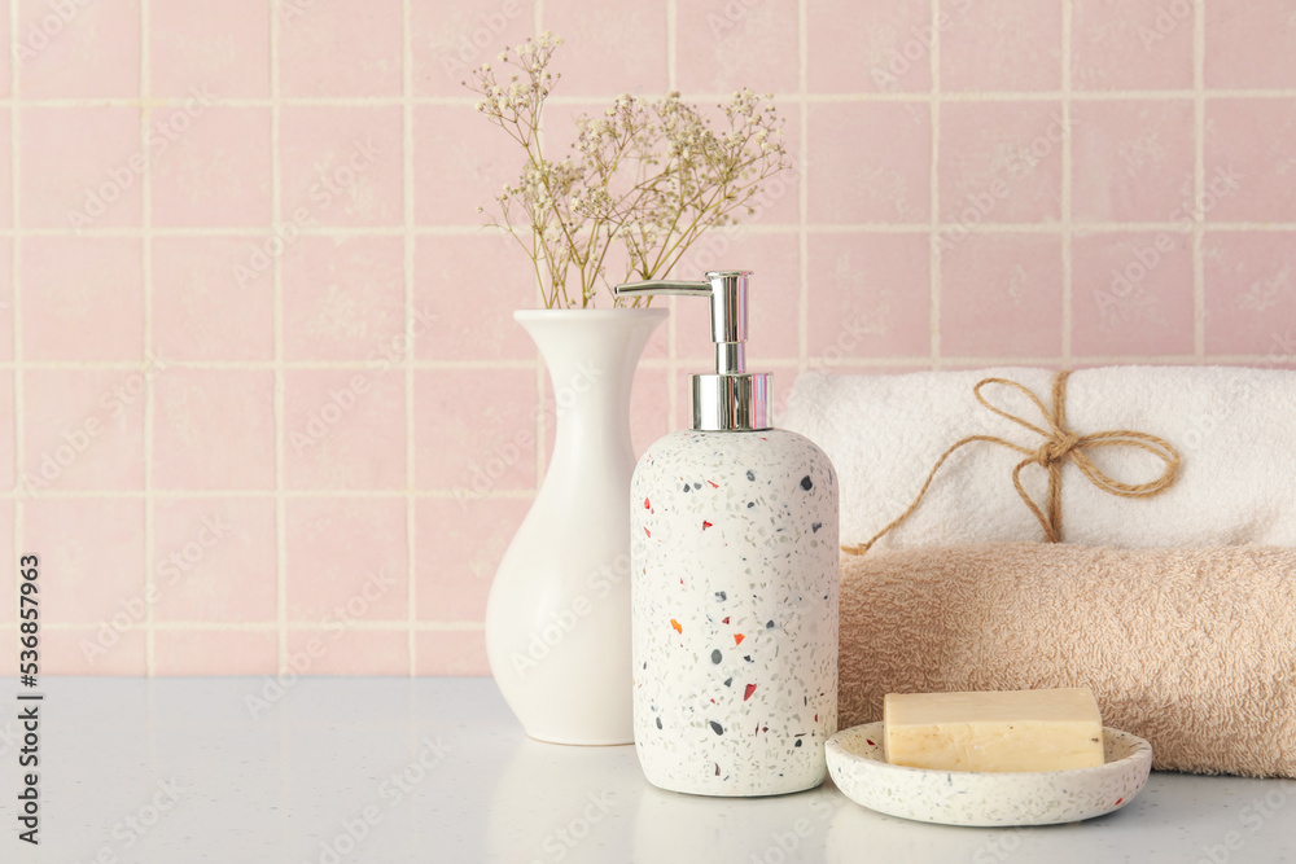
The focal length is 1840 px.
- max dimension of the twine bow: 14 centimeters
- greater longest dimension the dispenser nozzle at (729, 337) vs the terrazzo soap dispenser: the terrazzo soap dispenser
- the white ceramic vase overall length: 17 centimeters
- the terrazzo soap dish long side: 10 centimeters
- the terrazzo soap dispenser width, estimated: 7 centimeters
